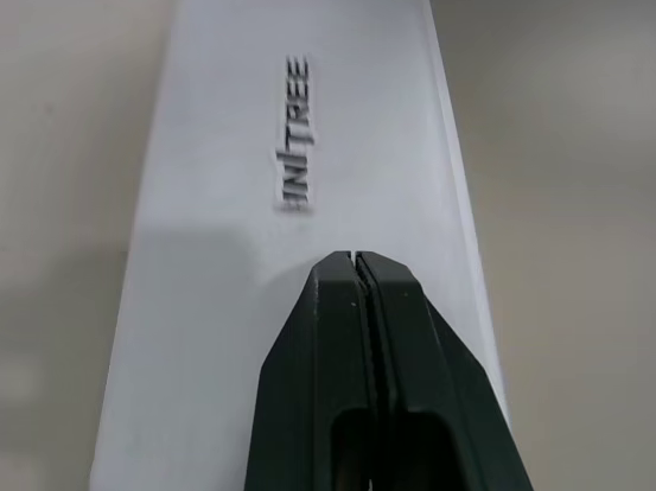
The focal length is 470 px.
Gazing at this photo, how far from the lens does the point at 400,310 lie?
0.07 meters

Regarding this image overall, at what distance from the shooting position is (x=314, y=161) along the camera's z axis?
0.370 ft

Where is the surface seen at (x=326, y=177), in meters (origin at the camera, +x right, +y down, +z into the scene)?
(0.000, -0.016, 0.111)

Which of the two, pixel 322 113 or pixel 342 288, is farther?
pixel 322 113

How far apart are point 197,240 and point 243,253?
1.2 centimetres

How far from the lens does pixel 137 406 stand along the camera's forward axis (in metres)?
0.09

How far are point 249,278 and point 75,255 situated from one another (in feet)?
0.15

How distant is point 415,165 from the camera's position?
115 mm

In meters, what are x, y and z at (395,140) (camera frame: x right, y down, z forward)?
(0.017, -0.026, 0.117)

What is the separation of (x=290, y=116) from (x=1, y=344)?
0.292 ft

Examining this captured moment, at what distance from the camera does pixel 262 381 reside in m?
0.06

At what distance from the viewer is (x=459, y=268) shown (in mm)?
106

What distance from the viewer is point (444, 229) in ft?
0.36

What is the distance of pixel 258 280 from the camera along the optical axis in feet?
0.33

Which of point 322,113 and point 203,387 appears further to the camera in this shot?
point 322,113

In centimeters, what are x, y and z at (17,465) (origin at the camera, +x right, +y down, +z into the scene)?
(-6.5, 4.6, 9.6)

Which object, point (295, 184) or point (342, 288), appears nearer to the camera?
point (342, 288)

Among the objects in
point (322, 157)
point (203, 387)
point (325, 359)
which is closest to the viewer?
point (325, 359)

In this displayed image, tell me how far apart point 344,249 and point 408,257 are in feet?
0.05

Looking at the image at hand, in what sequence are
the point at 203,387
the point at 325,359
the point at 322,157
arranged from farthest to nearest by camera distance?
the point at 322,157, the point at 203,387, the point at 325,359

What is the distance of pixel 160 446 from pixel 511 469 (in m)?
0.06

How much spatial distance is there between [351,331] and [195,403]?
43 millimetres

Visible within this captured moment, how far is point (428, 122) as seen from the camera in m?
0.12
